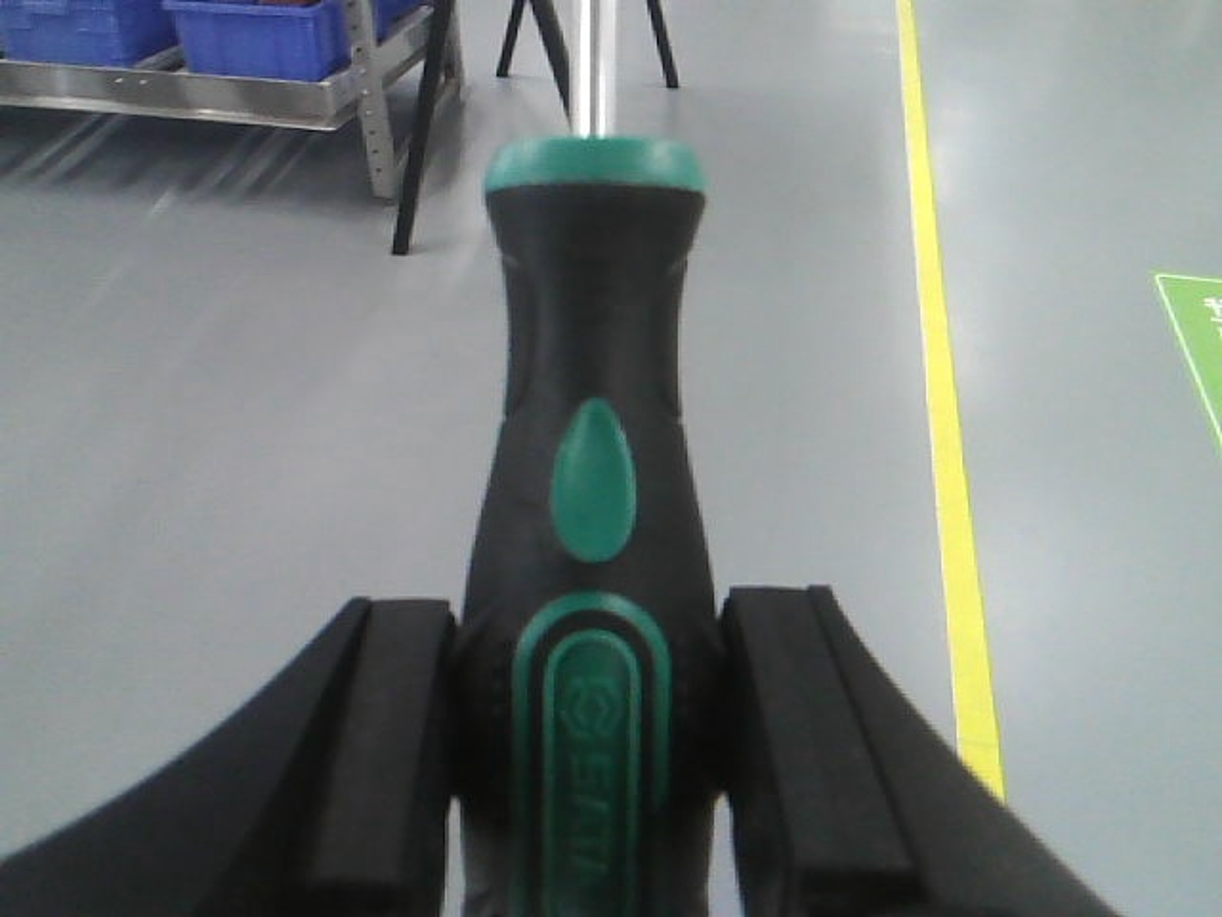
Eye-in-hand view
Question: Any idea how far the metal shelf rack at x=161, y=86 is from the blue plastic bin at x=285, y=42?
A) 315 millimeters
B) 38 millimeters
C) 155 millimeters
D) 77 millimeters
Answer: A

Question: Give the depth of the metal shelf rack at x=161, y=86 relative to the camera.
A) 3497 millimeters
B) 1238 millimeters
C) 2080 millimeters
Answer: C

